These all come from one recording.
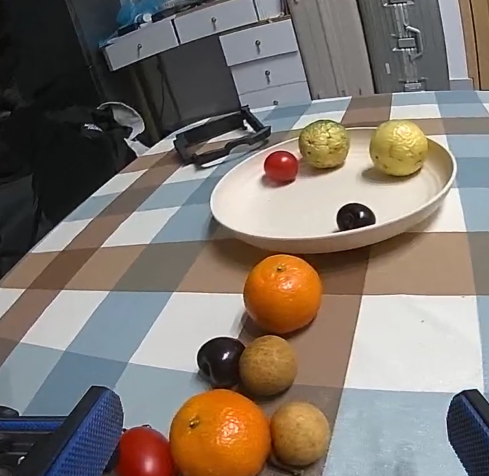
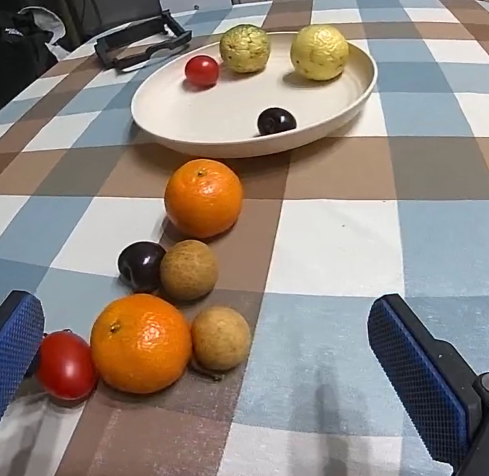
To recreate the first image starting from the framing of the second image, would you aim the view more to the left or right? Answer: Left.
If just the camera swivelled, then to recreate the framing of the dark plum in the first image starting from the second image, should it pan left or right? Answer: Left.
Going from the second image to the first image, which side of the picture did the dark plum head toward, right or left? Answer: Right.
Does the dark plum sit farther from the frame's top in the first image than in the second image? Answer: Yes.
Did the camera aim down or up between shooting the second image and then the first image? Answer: Up.
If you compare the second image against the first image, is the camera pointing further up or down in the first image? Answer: Up.
